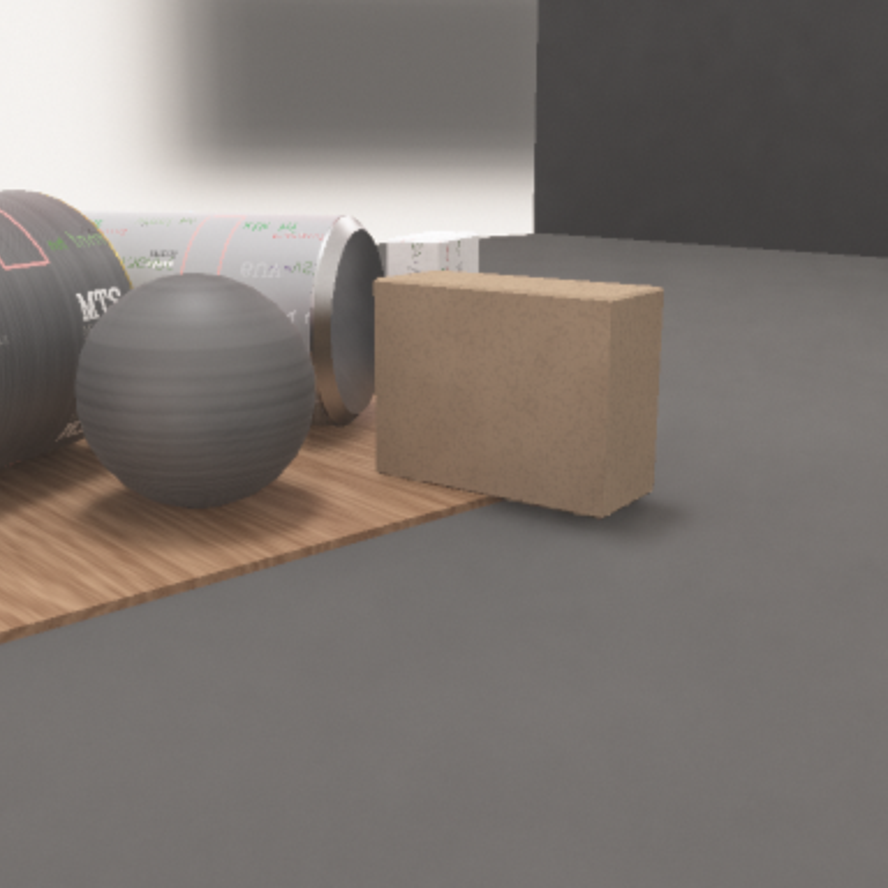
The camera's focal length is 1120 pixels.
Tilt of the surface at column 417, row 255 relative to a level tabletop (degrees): 89 deg
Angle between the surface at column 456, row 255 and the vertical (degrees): 0 deg
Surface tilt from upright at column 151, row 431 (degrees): 7 deg
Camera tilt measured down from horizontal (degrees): 14 deg
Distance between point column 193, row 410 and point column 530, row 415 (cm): 8 centimeters
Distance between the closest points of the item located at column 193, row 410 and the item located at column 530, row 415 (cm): 2 centimeters
